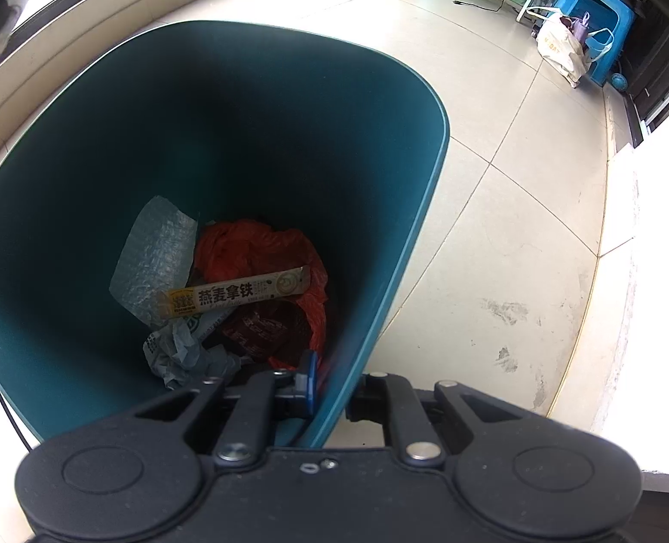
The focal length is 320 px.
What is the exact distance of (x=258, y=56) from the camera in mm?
147

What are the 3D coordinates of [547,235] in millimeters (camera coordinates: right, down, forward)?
(345, -61, 431)

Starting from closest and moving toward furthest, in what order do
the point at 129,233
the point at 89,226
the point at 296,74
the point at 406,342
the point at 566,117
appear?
the point at 296,74
the point at 89,226
the point at 129,233
the point at 406,342
the point at 566,117

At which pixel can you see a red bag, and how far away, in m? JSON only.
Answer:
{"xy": [260, 249], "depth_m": 0.266}

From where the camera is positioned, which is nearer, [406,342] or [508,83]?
[406,342]

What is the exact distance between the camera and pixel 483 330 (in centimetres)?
36.1

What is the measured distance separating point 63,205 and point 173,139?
9.4 centimetres

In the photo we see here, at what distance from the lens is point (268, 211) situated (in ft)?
0.874

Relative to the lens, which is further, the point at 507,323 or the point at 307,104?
the point at 507,323

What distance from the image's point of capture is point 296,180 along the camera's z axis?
8.83 inches

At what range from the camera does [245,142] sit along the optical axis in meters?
0.212

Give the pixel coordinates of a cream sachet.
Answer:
(234,294)

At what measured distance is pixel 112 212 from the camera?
0.191 m

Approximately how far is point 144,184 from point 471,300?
0.374 m

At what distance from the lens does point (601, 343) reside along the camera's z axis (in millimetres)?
302

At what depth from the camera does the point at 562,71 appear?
693 millimetres

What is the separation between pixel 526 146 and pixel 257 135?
1.814 feet

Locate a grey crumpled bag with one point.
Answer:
(182,350)

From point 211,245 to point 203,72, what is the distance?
0.483 ft

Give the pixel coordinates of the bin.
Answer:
(428, 172)

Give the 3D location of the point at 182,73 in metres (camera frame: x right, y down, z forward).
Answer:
(-0.100, -0.132, 0.163)
